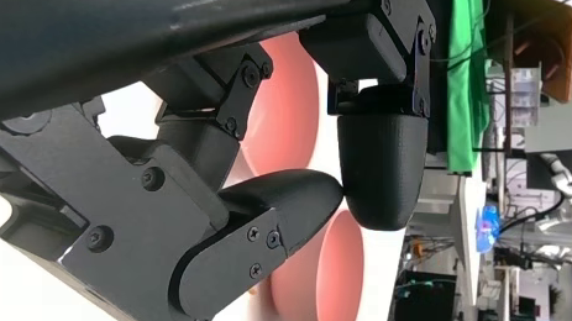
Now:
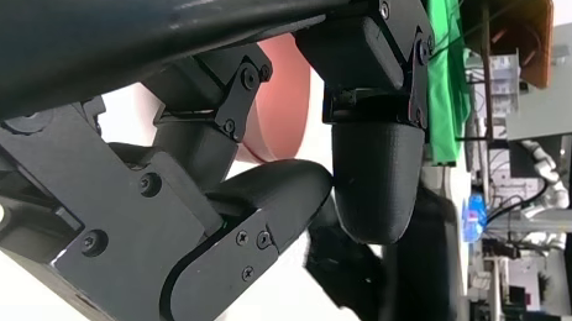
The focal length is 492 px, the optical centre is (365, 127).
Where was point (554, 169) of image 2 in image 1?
[571, 183]
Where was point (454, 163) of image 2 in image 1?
[469, 173]
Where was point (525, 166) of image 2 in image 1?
[542, 178]
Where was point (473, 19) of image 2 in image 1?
[497, 30]
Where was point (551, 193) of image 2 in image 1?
[567, 206]
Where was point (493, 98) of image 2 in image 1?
[513, 110]
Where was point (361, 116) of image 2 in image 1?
moved
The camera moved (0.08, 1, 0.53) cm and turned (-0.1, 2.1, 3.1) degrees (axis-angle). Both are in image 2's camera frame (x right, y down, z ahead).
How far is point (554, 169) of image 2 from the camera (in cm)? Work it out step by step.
Same point in image 1: (571, 183)
Lens distortion: small
Without the rotation = (571, 183) rotated by (0.1, -2.1, -3.1) degrees = (553, 171)
Shift in y = 171 − 169 = 2 px, too small to triangulate
Depth ≈ 293.1 cm
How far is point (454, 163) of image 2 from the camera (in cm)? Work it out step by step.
Same point in image 1: (469, 173)
Lens distortion: small
Without the rotation = (469, 173) rotated by (0.1, -2.1, -3.1) degrees = (453, 167)
Shift in y = 167 − 163 = 4 px, too small to triangulate
Depth ≈ 123.2 cm
